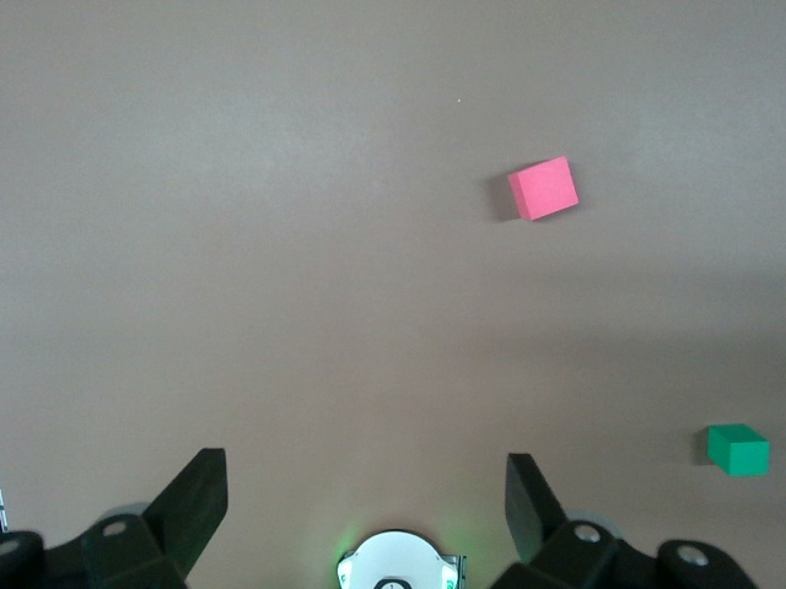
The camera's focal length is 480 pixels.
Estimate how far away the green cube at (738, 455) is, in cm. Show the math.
Physical size ≈ 6.8 cm
Edge pixels: (738, 425), (738, 475)
Size in the image = 475 − 425 = 50 px
Depth = focal length × physical size ÷ size in the image = 480 × 6.8 ÷ 50 = 65.3 cm
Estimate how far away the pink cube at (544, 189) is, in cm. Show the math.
Physical size ≈ 6.1 cm
Edge pixels: (536, 164), (552, 213)
Size in the image = √((552 − 536)² + (213 − 164)²) = 52 px
Depth = focal length × physical size ÷ size in the image = 480 × 6.1 ÷ 52 = 56.3 cm
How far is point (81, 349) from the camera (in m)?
0.71
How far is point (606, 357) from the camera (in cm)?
66.6
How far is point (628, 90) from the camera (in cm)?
59.1
